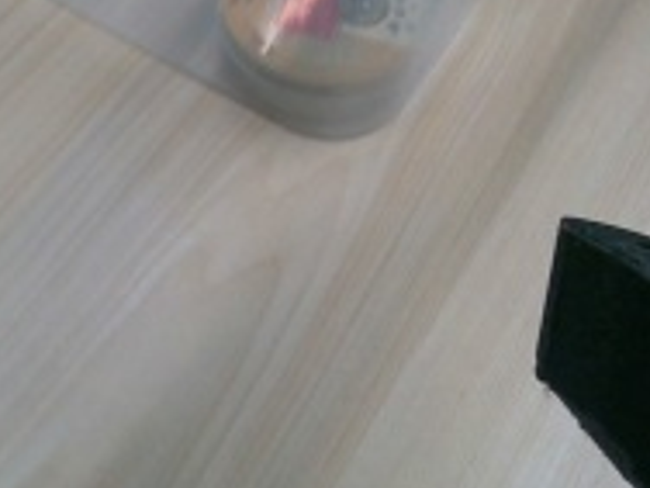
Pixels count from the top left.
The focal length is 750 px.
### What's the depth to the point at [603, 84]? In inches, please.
10.7

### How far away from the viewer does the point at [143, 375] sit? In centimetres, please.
21.4

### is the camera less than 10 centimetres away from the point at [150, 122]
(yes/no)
No.

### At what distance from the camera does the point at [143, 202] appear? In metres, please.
0.235

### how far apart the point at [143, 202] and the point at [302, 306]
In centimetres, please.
6.0

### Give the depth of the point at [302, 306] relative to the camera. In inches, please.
9.0

